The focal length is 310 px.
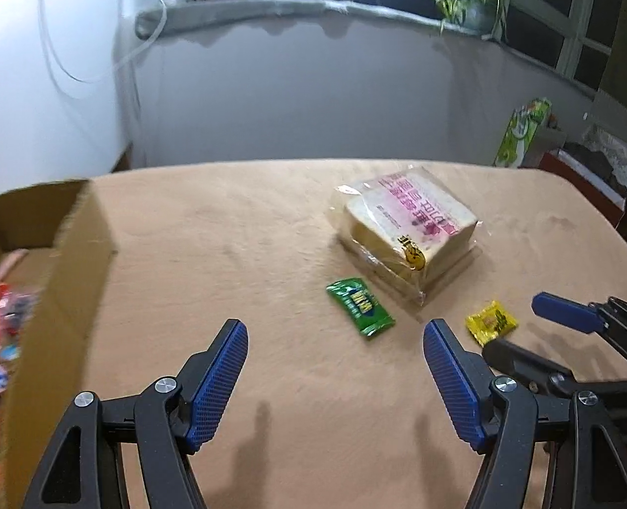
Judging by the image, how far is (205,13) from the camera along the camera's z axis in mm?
472

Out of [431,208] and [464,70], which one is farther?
[464,70]

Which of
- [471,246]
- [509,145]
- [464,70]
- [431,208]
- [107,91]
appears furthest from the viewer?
[509,145]

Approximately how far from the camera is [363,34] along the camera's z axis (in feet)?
1.86

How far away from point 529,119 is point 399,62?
18.42 inches

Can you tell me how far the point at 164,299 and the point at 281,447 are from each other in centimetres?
12.2

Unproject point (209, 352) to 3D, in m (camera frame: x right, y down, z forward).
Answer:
(-0.035, 0.033, 0.094)

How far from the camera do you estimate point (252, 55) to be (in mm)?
569

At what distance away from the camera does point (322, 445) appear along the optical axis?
136 millimetres

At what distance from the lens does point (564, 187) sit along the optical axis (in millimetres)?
369

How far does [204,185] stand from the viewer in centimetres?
28.6

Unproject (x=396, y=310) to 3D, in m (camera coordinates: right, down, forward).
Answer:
(0.056, 0.039, 0.202)

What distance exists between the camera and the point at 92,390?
5.36 inches

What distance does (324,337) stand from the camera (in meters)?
0.18

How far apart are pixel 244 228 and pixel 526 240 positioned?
0.28 meters

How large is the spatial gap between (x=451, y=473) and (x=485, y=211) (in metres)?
0.27
